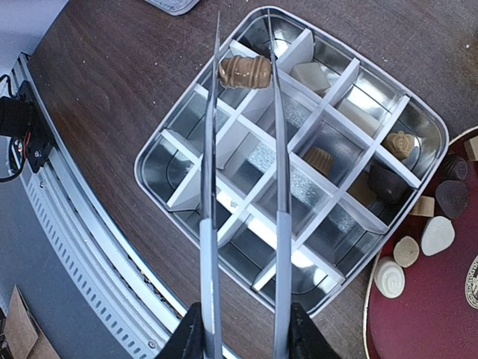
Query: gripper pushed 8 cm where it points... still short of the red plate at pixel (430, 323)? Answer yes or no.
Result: No
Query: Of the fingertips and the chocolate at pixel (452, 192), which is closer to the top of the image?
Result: The chocolate at pixel (452, 192) is nearer the top of the image than the fingertips.
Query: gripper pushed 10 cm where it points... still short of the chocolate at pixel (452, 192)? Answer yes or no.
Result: No
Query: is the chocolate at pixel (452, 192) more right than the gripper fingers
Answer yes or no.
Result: Yes
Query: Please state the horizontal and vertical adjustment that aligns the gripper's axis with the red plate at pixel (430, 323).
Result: Aligning the claw with the red plate at pixel (430, 323) in the gripper frame takes 182 mm to the right and 112 mm down.
